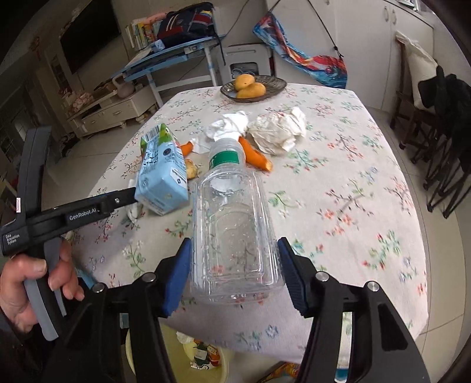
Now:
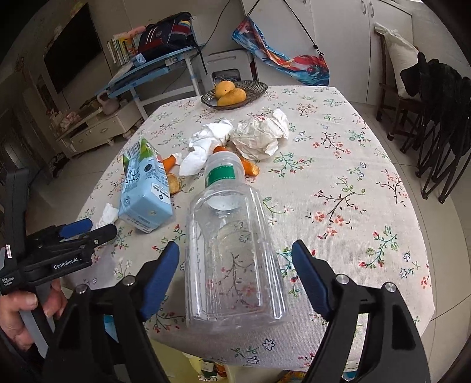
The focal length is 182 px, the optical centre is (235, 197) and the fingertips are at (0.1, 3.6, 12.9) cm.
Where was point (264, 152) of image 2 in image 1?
[281, 147]
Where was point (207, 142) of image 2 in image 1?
[225, 132]
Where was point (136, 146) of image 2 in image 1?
[154, 130]
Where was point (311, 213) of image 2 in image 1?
[322, 210]
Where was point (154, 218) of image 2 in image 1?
[169, 201]
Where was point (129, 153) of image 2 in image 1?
[148, 136]
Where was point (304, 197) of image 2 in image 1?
[316, 194]
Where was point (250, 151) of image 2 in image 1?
[268, 145]
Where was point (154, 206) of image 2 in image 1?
[171, 190]
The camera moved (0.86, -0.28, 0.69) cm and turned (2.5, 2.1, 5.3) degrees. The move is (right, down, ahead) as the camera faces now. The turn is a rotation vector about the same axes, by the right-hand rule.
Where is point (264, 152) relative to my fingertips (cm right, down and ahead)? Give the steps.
Same point in image 1: (281, 147)
Lens distortion: small
With the camera's turn undone = (281, 147) rotated by (-2.5, -2.1, -5.3) degrees = (269, 152)
Shift in x = 269 - 264 = 5 px, too small to triangulate
Depth ~ 21.1 cm
Right of the camera ~ 3.5 cm
Down from the camera ~ -5.5 cm
From the fingertips = (right, down, depth) - fingertips = (3.5, -5.5, 21.1) - (0.1, 3.6, 12.9) = (3.4, -9.1, 8.2) cm
Is that point where the fingertips would close? no
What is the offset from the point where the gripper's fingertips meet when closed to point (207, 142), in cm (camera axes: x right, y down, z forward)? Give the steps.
Same point in image 1: (225, 132)
Lens distortion: small
With the camera's turn undone = (225, 132) rotated by (-2.5, -2.1, -5.3) degrees = (213, 142)
Shift in x = 213 - 207 = 6 px, too small to triangulate
Depth ~ 23.2 cm
Right of the camera ~ -3.8 cm
Down from the camera ~ -7.4 cm
From the fingertips = (right, down, depth) - fingertips = (-3.8, -7.4, 23.2) - (0.1, 3.6, 12.9) = (-3.9, -11.0, 10.3) cm
Is that point where the fingertips would close? no
